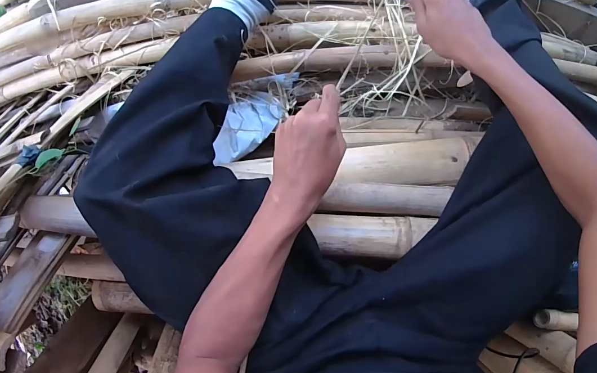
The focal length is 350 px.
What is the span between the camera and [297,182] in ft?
1.143

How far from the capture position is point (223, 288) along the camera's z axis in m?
0.346

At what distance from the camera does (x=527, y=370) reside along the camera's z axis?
48.0 cm

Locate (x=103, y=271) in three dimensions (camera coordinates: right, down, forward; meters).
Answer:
(-0.356, 0.150, 0.541)

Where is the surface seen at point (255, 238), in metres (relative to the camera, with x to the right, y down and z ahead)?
(-0.045, 0.054, 0.357)

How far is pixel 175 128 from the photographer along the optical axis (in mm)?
388

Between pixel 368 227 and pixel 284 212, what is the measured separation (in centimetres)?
14.6

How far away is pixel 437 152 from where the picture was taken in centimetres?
47.2

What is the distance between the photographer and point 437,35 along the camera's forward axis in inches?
13.78

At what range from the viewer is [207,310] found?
0.343 m

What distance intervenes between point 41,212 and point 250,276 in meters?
0.364

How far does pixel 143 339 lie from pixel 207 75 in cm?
82.7

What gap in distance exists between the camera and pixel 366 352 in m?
0.372

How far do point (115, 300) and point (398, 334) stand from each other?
478 mm

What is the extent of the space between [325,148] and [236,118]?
0.326 metres

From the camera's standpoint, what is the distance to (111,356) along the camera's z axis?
0.512 m

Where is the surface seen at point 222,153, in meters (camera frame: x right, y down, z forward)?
(-0.136, -0.059, 0.608)
